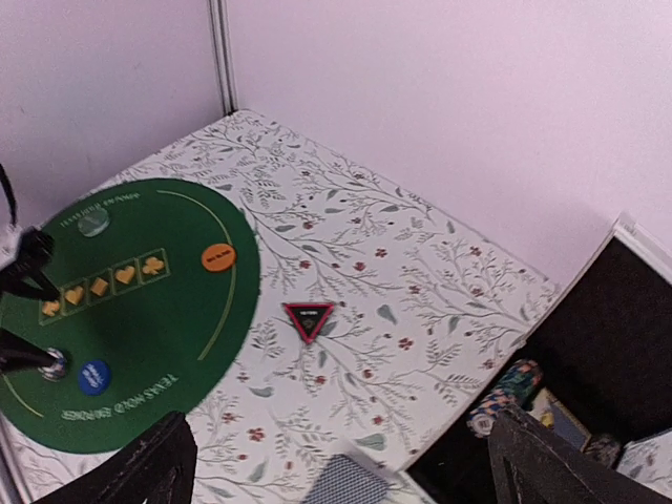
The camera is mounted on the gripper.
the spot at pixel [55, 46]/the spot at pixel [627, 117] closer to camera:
The spot at pixel [627, 117]
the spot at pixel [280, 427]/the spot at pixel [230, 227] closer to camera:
The spot at pixel [280, 427]
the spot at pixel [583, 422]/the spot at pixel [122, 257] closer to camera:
The spot at pixel [583, 422]
